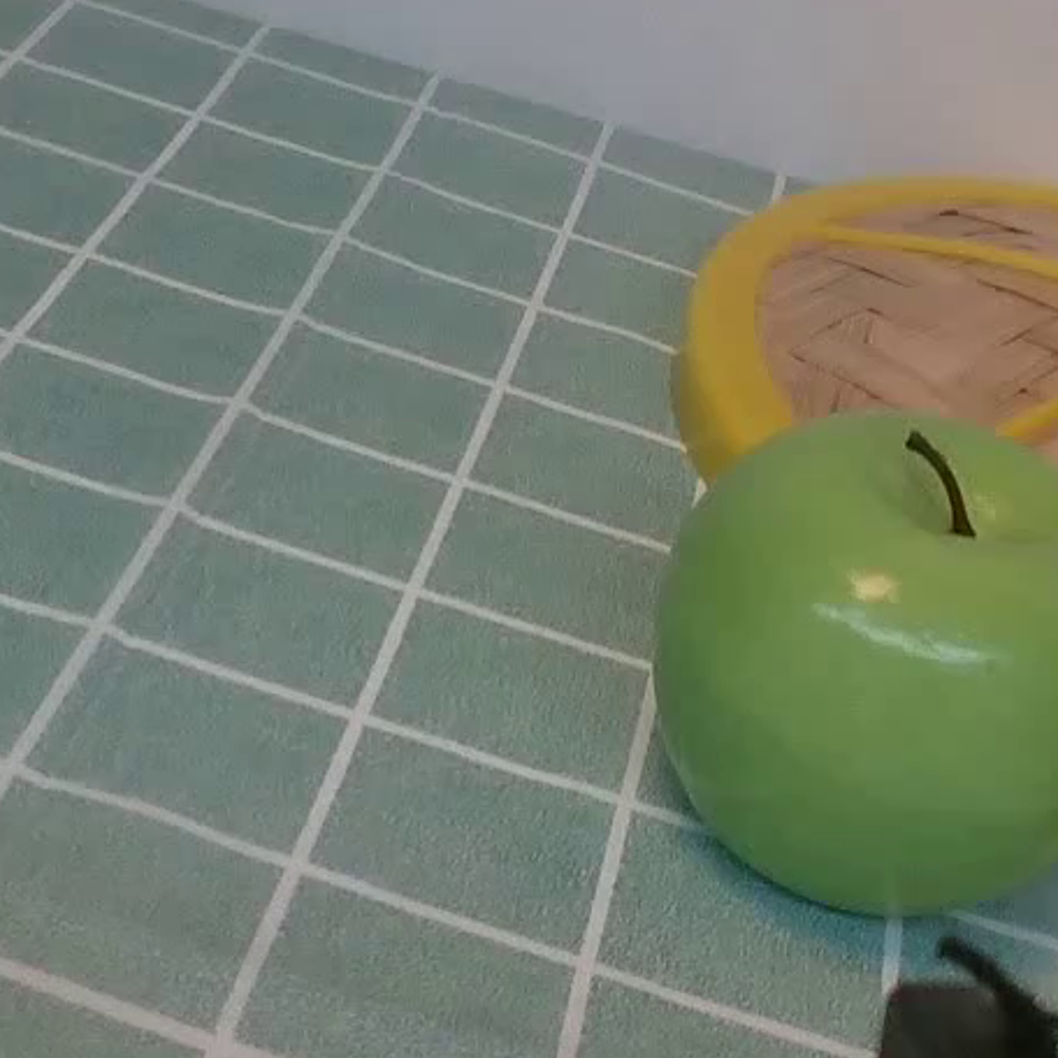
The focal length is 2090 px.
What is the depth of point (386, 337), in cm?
45.7
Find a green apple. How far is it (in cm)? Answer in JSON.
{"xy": [912, 646], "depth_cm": 31.0}
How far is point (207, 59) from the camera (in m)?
0.542
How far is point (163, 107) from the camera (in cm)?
51.6
